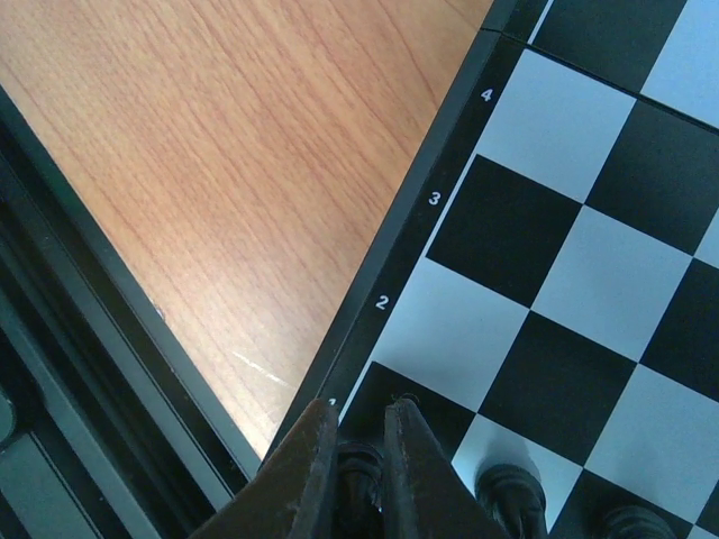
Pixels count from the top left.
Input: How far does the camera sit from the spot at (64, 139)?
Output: It's roughly 144 mm from the lens.
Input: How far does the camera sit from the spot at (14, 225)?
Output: It's roughly 166 mm from the lens.
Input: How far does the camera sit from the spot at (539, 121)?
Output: It's roughly 119 mm from the lens.
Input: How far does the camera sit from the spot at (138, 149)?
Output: It's roughly 143 mm from the lens.
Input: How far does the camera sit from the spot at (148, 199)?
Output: It's roughly 142 mm from the lens.
